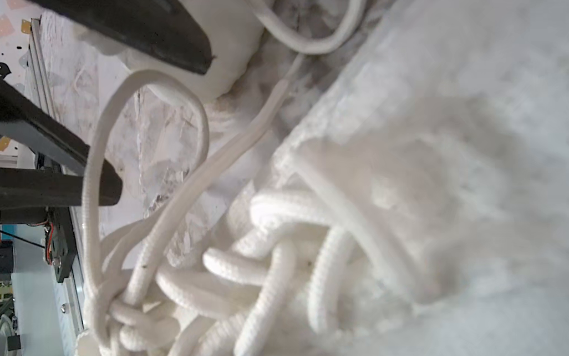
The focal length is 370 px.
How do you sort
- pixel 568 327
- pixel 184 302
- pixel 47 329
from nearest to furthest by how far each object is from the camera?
pixel 568 327 < pixel 184 302 < pixel 47 329

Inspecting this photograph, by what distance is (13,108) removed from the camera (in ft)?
0.394

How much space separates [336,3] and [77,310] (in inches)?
13.99

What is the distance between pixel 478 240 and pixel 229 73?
11.5 cm

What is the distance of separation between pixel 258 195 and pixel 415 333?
37mm

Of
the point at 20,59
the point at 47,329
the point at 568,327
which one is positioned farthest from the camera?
the point at 20,59

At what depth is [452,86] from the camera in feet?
0.236

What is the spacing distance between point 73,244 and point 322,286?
36.0 centimetres

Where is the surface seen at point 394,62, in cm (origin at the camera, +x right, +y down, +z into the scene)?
(1.7, -1.8, 7.5)

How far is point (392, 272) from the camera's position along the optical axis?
0.066 meters

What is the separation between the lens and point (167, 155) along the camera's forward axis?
0.215 m

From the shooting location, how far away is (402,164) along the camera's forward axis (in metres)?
0.074

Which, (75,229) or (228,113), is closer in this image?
(228,113)

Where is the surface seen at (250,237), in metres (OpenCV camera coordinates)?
(-0.008, 0.012, 0.082)

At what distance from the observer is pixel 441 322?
0.069 meters

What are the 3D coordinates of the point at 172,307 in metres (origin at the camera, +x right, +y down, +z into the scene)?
(-0.027, 0.030, 0.086)

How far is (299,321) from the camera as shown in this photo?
0.080 metres

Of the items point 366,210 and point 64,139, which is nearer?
point 366,210

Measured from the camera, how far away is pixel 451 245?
6.9 centimetres

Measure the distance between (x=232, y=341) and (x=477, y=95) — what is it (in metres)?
0.062

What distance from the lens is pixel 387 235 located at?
0.219 ft

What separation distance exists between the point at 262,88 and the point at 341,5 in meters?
0.039
